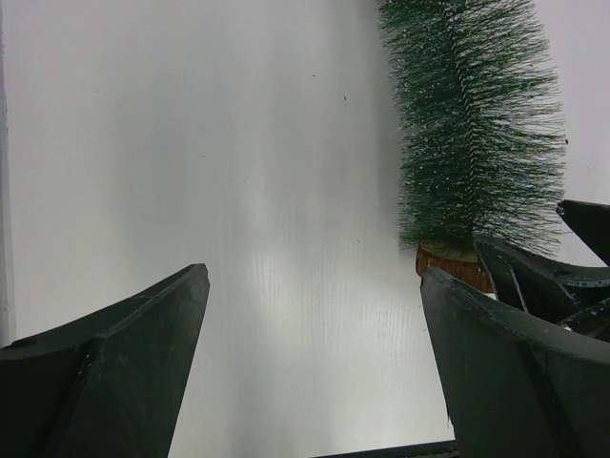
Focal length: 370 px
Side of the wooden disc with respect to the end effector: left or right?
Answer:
Right, judging by the image.
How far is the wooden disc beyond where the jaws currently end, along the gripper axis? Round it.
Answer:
Still 9 cm.
